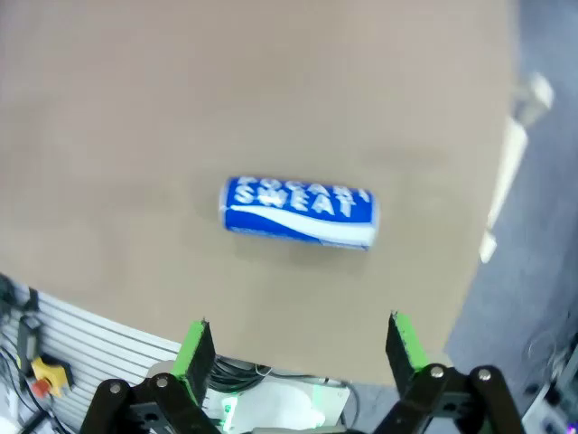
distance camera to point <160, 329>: 355 mm.
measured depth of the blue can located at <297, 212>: 264 mm.
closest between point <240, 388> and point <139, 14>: Point <139, 14>.
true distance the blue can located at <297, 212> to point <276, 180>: 39 mm.
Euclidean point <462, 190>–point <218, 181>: 244 mm.
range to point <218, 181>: 313 mm.
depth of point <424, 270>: 319 mm.
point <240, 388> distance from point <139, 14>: 522 mm.
